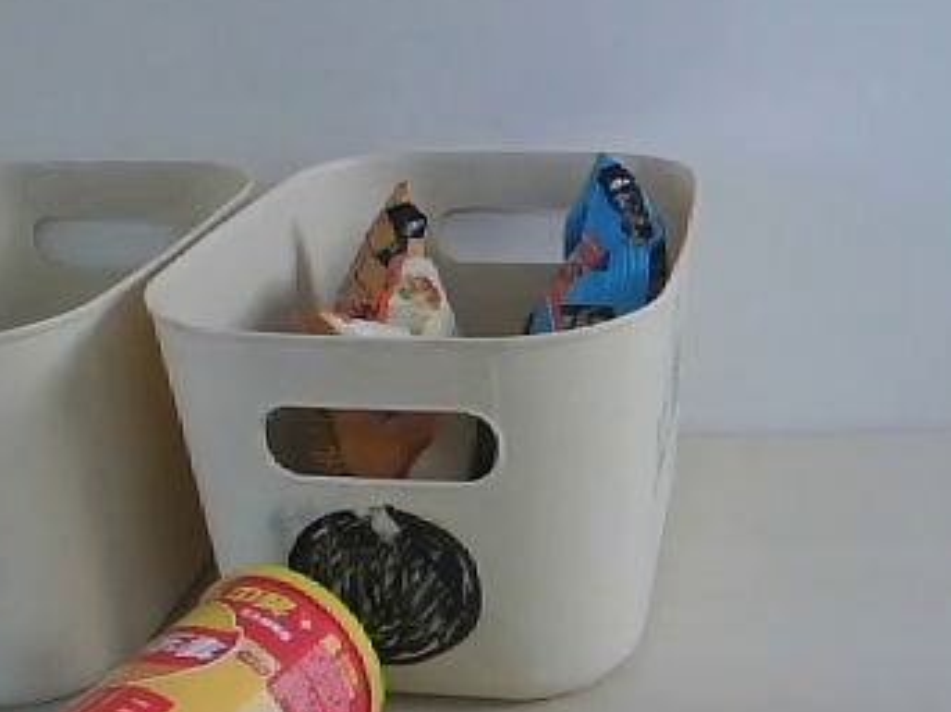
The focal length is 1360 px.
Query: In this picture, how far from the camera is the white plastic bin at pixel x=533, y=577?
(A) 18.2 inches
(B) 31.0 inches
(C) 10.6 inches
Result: A
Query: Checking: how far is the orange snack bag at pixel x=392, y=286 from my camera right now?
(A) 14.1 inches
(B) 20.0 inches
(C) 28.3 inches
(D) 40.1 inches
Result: B
